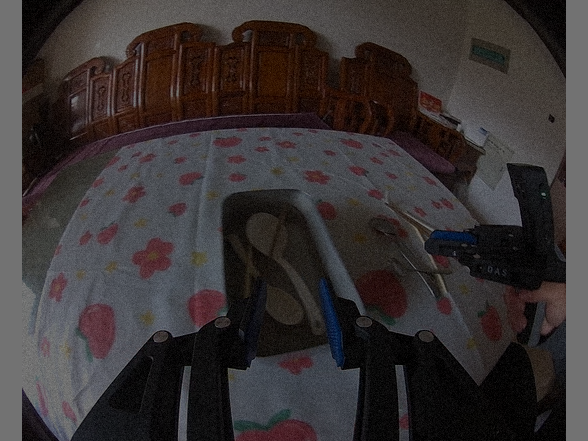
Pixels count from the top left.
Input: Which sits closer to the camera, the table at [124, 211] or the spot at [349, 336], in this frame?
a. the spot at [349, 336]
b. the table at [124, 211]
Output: a. the spot at [349, 336]
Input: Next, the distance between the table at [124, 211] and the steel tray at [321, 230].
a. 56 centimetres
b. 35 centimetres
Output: b. 35 centimetres
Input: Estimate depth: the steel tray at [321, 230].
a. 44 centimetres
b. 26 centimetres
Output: b. 26 centimetres
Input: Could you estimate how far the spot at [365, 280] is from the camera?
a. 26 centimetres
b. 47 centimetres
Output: a. 26 centimetres
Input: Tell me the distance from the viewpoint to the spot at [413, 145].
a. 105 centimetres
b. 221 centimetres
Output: a. 105 centimetres
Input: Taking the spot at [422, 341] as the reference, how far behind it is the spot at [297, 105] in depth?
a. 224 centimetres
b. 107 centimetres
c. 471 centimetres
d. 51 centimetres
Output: b. 107 centimetres
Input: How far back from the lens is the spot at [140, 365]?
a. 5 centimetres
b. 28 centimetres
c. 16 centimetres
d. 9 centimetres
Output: a. 5 centimetres
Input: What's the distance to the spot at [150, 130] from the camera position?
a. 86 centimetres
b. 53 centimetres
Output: a. 86 centimetres
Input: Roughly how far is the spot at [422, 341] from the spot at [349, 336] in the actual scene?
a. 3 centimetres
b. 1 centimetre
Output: a. 3 centimetres
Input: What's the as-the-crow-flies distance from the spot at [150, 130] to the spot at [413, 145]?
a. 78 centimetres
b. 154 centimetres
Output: b. 154 centimetres
